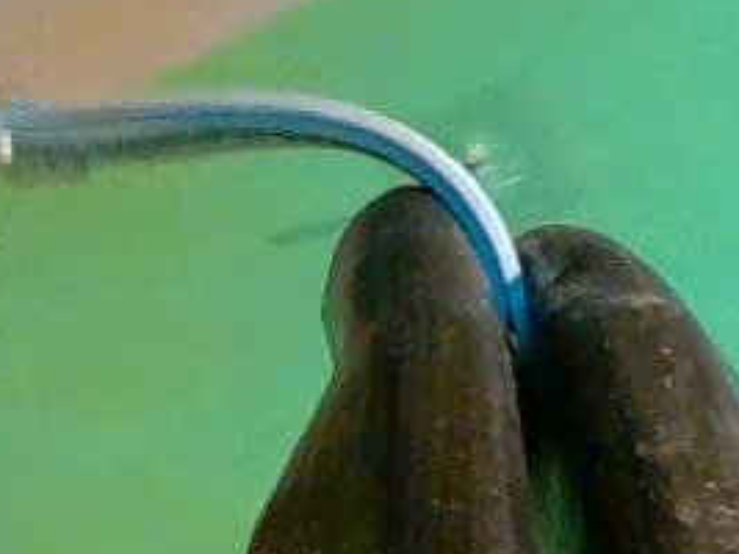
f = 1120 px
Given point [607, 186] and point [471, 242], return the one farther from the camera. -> point [607, 186]
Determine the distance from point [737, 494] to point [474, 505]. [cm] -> 1.4 cm
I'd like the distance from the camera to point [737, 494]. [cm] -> 6.2 cm
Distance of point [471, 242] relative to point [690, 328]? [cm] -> 2.1 cm
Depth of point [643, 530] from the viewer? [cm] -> 6.2 cm
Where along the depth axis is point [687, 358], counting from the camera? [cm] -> 7.1 cm
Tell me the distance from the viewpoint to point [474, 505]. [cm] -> 6.2 cm
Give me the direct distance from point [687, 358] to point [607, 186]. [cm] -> 28.7 cm
